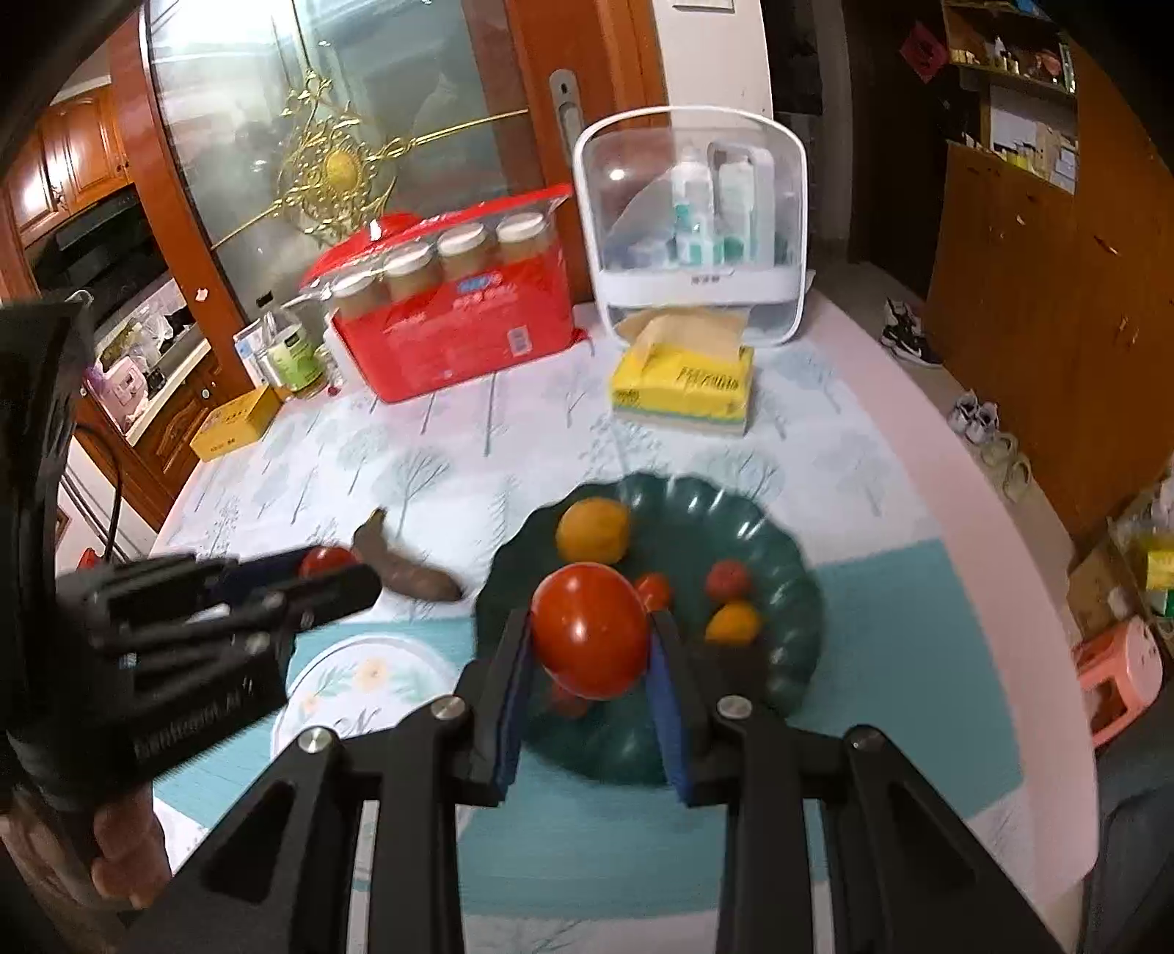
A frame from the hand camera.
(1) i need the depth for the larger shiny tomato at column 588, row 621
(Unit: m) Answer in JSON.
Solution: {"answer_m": 0.104}
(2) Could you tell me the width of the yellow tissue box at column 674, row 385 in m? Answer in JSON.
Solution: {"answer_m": 0.071}
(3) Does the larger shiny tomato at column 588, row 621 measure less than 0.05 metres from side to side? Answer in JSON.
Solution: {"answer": true}
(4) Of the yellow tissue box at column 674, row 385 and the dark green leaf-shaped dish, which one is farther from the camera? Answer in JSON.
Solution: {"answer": "yellow tissue box"}
